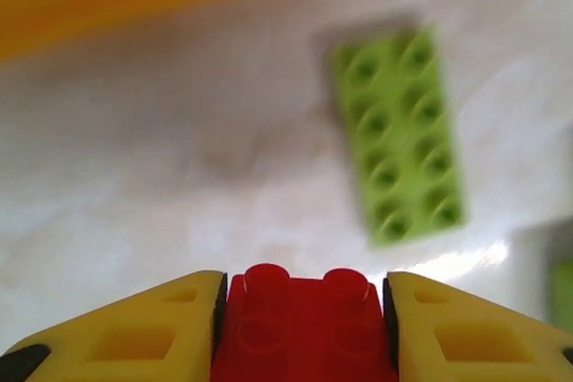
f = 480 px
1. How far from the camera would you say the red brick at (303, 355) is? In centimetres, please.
Roughly 7.9 centimetres from the viewpoint.
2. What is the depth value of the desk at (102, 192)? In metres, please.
Close to 0.150 metres.
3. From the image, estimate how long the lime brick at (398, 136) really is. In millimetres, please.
close to 62 millimetres
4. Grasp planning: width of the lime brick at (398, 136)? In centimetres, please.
My estimate is 3.1 centimetres.
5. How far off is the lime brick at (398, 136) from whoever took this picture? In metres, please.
The depth is 0.143 metres.
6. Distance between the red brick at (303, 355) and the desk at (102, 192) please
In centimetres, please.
Estimated: 9.6 centimetres.
